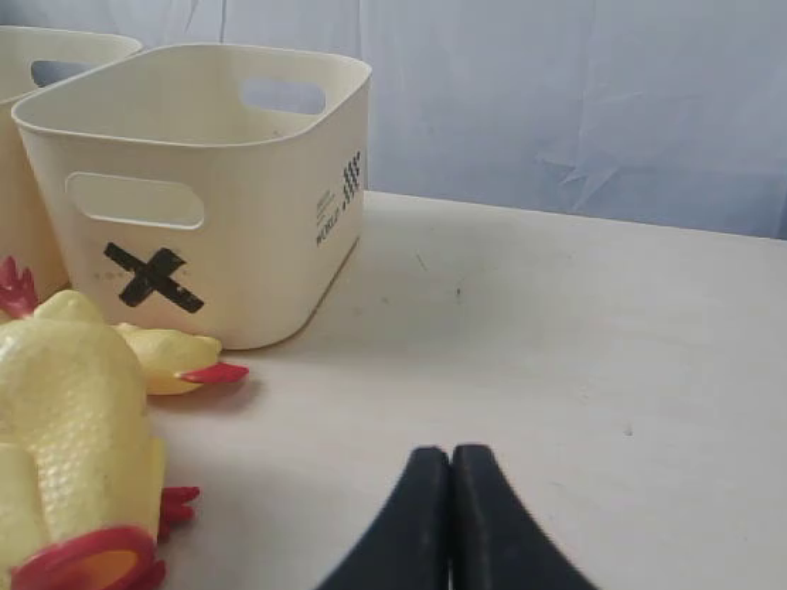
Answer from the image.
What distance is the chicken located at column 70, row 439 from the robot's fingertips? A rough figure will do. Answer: ~22 cm.
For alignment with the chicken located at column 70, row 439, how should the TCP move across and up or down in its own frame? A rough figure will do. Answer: Left 15 cm, down 7 cm.
